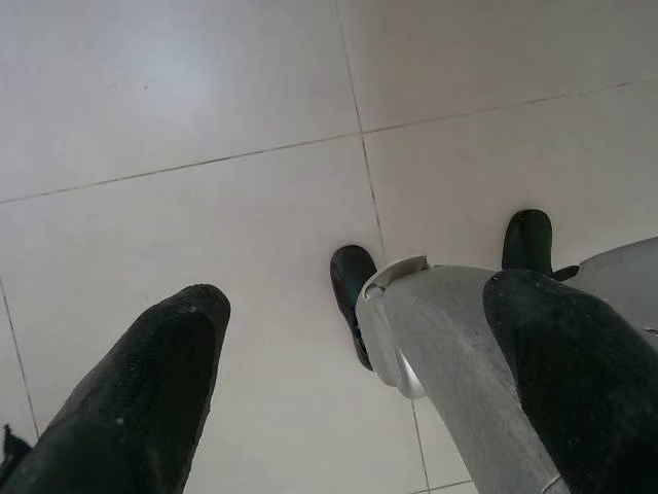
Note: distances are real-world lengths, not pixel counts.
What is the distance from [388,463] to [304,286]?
1.036 feet

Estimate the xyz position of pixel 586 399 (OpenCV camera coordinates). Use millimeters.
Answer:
(40, 23, 65)

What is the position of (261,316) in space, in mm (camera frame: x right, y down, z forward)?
(-105, 102, 638)

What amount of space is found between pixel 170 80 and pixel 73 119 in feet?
0.496

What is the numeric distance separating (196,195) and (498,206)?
453 millimetres

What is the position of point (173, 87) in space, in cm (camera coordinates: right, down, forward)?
(-22.9, -23.3, 60.8)

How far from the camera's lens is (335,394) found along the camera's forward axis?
25.76 inches

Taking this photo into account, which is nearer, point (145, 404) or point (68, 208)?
point (145, 404)

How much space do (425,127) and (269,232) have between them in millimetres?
278

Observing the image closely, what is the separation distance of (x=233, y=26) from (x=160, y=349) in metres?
0.641

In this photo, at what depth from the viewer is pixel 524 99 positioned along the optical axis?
2.056ft

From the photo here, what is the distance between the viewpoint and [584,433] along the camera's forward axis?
0.218 feet

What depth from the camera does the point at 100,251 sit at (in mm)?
624

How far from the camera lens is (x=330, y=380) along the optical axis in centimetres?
65.1

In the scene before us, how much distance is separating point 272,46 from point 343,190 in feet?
0.761

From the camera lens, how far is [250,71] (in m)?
0.610

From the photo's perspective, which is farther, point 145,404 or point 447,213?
point 447,213

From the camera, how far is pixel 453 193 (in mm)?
640

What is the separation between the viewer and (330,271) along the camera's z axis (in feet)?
2.071

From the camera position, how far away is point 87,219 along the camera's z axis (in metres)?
0.620

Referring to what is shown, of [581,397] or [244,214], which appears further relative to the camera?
[244,214]
